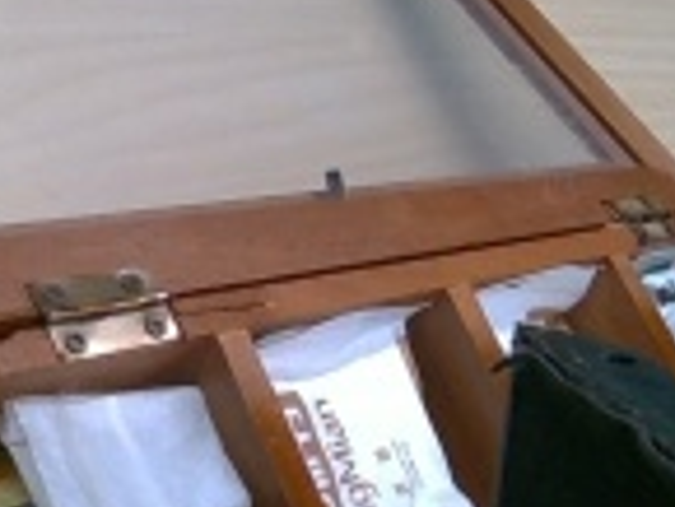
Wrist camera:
farther from lens, the surface at (183, 300) or the surface at (351, 360) - The surface at (351, 360).
further back: the surface at (481, 81) or the surface at (207, 109) - The surface at (481, 81).
3D dist the surface at (351, 360) to the surface at (207, 109) - 10.2 cm.
